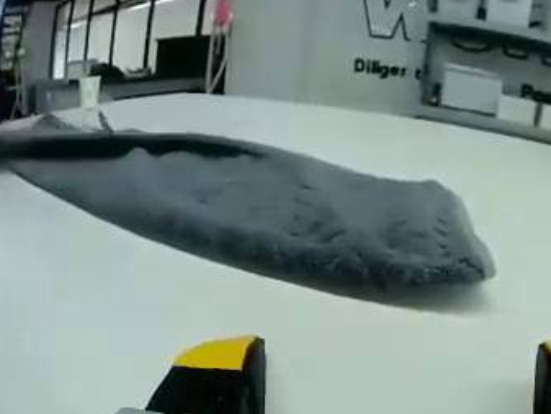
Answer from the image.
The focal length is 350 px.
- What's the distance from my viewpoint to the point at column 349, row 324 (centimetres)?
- About 14.4 cm.
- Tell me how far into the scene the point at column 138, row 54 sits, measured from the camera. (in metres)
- Depth: 4.511 m.
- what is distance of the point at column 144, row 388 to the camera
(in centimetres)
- 11.0 cm or so.
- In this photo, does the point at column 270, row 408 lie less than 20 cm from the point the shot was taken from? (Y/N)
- Y
